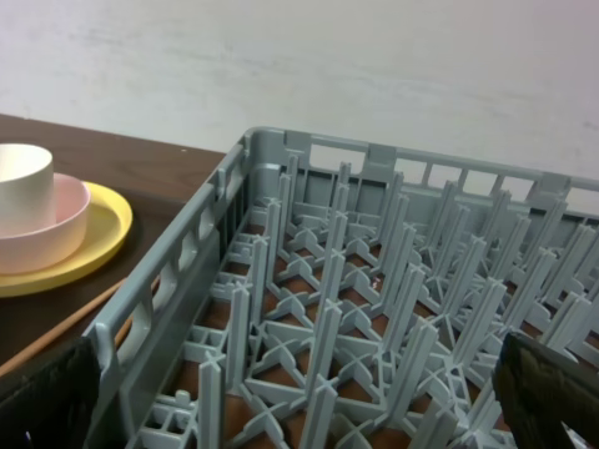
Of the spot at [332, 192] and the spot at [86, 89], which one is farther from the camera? The spot at [86, 89]
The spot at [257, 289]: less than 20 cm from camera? No
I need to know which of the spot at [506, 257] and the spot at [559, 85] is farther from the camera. The spot at [559, 85]
